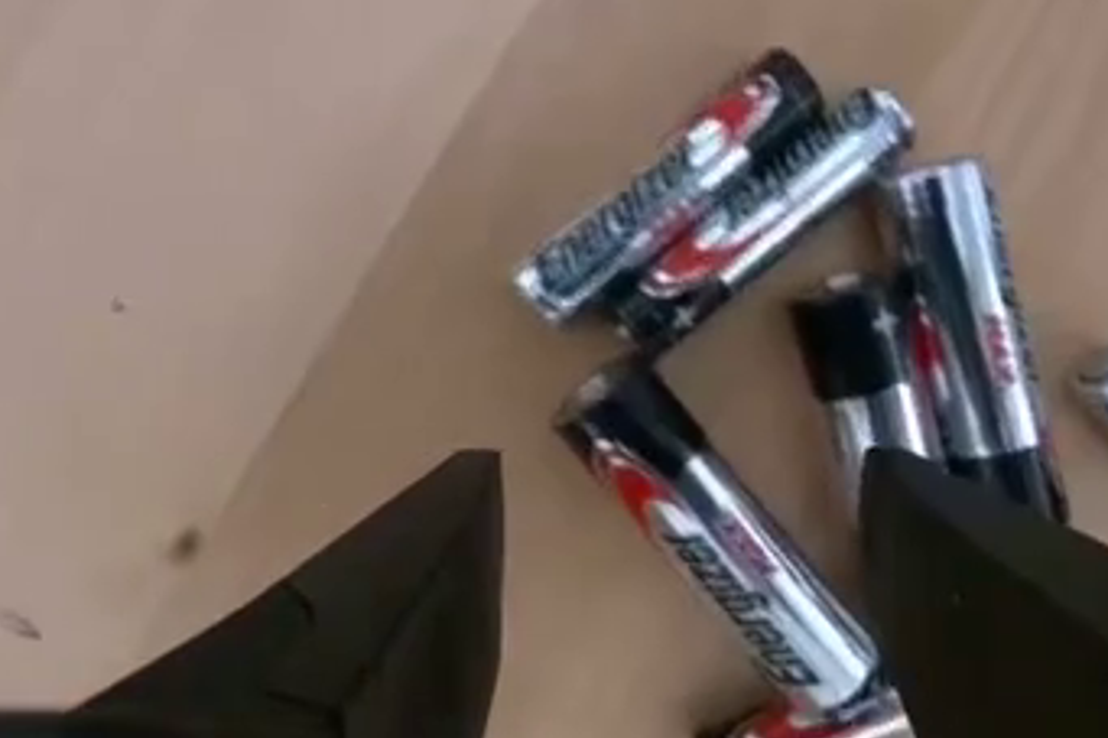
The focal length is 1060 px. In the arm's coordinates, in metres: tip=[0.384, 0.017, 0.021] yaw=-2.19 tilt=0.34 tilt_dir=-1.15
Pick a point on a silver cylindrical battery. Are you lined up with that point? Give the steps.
Silver cylindrical battery: pixel (849, 339)
Spot straight below the gripper: (655, 478)
Error right in the image ≈ 0.023 m
Error up in the image ≈ 0.016 m
Image right, in the arm's axes = (cos(yaw), sin(yaw)) = (cos(-2.19), sin(-2.19)) = (-0.580, -0.814)
Image up, in the arm's axes = (-sin(yaw), cos(yaw)) = (0.814, -0.580)
Move = error right × image right + error up × image up = 0.023 × (-0.580, -0.814) + 0.016 × (0.814, -0.580) = (0.000, -0.028) m
Target = tip + move = (0.384, 0.017) + (0.000, -0.028) = (0.384, -0.011) m
Length of the move = √(0.000² + (-0.028)²) = 0.028 m
Lined up (within 0.02 m)? 0.028 ≥ 0.02, so no
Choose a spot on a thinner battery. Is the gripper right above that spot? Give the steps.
Thinner battery: pixel (761, 112)
Spot straight below the gripper: (655, 478)
Error right in the image ≈ 0.013 m
Error up in the image ≈ 0.042 m
Image right, in the arm's axes = (cos(yaw), sin(yaw)) = (cos(-2.19), sin(-2.19)) = (-0.580, -0.814)
Image up, in the arm's axes = (-sin(yaw), cos(yaw)) = (0.814, -0.580)
Move = error right × image right + error up × image up = 0.013 × (-0.580, -0.814) + 0.042 × (0.814, -0.580) = (0.027, -0.035) m
Target = tip + move = (0.384, 0.017) + (0.027, -0.035) = (0.411, -0.018) m
Length of the move = √(0.027² + (-0.035)²) = 0.044 m
Lined up (within 0.02 m)? 0.044 ≥ 0.02, so no
